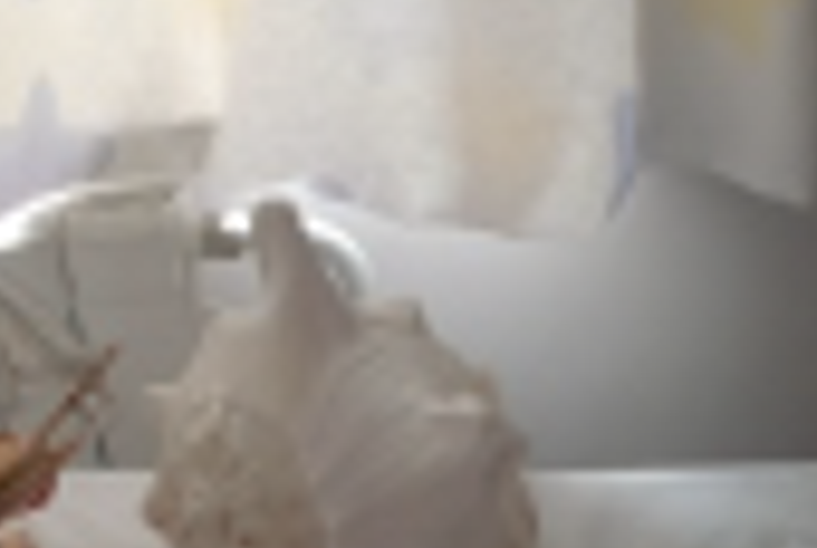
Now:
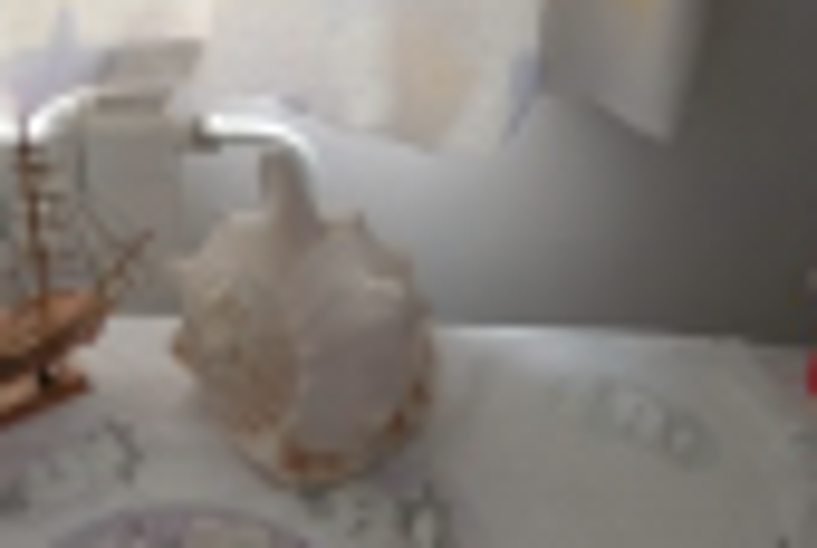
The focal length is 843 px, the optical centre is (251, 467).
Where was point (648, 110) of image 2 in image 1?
[779, 170]
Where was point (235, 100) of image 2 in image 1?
[258, 190]
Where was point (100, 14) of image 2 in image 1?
[89, 90]
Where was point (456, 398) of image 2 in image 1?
out of view
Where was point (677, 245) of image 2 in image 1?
out of view
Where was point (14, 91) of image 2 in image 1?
out of view
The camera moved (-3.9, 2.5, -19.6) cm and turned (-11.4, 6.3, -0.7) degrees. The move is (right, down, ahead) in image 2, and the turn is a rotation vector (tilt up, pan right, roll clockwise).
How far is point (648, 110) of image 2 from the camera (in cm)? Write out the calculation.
Match in image 1: (779, 170)
Lens distortion: too large to triangulate
Depth by eye ≈ 67.7 cm
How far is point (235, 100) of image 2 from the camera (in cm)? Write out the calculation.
Match in image 1: (258, 190)
Lens distortion: too large to triangulate
Depth by eye ≈ 73.4 cm
